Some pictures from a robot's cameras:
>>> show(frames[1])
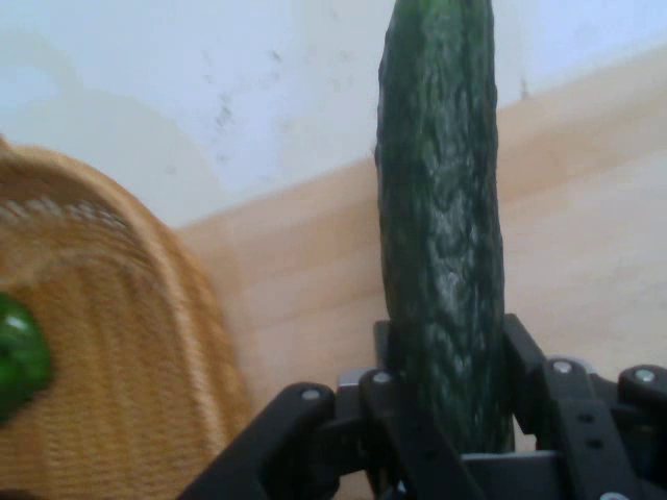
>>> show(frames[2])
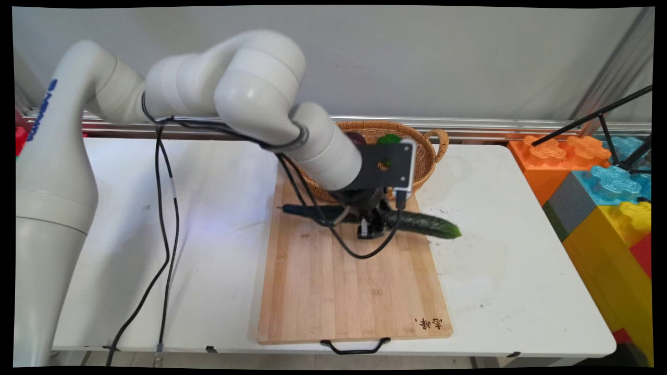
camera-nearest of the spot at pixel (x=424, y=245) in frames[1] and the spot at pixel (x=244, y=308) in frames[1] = the spot at pixel (x=424, y=245) in frames[1]
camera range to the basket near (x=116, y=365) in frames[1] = 0.37 meters
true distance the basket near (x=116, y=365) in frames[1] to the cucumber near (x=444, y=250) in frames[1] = 0.27 meters
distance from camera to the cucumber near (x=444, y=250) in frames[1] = 0.15 meters
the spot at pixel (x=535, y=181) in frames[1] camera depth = 0.31 meters
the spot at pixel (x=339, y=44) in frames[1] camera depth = 0.35 meters
